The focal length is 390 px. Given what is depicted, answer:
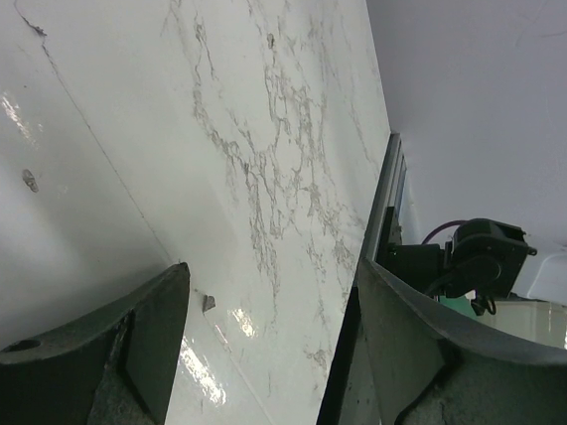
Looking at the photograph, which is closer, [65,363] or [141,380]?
[65,363]

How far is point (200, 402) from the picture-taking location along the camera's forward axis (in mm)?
160

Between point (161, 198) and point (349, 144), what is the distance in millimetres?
283

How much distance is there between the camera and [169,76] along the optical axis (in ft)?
0.524

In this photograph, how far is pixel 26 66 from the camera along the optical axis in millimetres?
106

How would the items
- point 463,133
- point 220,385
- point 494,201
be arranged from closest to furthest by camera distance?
point 220,385
point 463,133
point 494,201

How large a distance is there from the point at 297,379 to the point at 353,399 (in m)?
0.120

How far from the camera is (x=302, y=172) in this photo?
0.918 ft

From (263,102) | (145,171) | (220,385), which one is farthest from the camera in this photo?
(263,102)

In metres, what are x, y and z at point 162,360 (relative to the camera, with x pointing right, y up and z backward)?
(-0.036, -0.044, -0.113)

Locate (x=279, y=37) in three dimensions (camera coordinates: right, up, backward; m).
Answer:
(-0.003, 0.118, -0.264)

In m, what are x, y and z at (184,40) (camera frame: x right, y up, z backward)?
(-0.043, 0.075, -0.171)

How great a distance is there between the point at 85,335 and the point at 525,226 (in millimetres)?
823

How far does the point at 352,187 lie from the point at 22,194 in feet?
1.071

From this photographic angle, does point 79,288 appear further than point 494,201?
No

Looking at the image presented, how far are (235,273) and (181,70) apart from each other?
97mm

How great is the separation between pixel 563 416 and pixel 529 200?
0.774 m

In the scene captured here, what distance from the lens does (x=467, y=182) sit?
28.27 inches

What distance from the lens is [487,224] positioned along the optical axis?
43.3cm

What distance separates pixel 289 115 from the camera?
0.876 feet

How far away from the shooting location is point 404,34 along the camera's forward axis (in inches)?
23.61

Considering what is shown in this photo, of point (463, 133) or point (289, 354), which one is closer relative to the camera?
point (289, 354)

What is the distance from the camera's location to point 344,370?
1.092 feet
